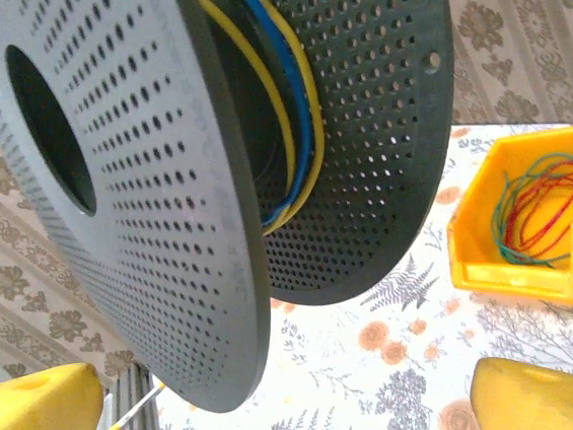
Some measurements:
Input: how much do we shift the wrist sideways to center the fingers on the yellow bin near (478, 265)
Report lengths in cm.
Output: right: 19.6
Input: Along the direction of approach, how far does the yellow bin near (478, 265) lie ahead of the tips, in cm?
Output: 26.9
